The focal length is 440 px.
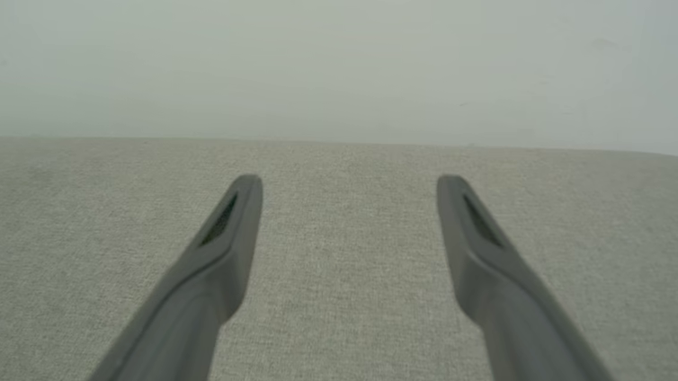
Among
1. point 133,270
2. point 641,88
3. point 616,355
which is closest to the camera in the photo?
point 616,355

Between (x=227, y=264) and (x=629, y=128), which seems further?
(x=629, y=128)

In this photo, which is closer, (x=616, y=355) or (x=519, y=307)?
(x=519, y=307)

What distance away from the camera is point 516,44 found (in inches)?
21.27

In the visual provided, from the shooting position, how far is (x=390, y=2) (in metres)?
0.529

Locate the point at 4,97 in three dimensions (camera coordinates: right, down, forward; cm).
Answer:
(-52.8, -14.6, 67.2)

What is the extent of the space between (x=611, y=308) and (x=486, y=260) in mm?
248

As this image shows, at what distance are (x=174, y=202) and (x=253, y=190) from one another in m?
0.299

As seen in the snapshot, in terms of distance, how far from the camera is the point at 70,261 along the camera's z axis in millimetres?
320

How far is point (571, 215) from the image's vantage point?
350mm

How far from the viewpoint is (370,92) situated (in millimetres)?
596

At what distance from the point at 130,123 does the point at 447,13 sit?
0.490 meters

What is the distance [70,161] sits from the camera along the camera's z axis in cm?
45.2

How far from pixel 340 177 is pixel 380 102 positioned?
0.236 metres

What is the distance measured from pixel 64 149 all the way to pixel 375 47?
38.8 cm

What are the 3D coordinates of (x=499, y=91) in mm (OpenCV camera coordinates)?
(214, -134, 576)

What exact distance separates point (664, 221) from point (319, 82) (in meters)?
0.420

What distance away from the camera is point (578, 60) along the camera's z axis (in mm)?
544

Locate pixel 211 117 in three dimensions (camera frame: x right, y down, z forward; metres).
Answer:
(-0.189, -0.110, 0.645)

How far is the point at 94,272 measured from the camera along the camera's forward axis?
30.9cm

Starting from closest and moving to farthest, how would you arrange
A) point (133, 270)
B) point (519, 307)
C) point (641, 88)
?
point (519, 307)
point (133, 270)
point (641, 88)

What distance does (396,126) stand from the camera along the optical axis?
0.621 m

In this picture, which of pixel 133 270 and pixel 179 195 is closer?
pixel 133 270
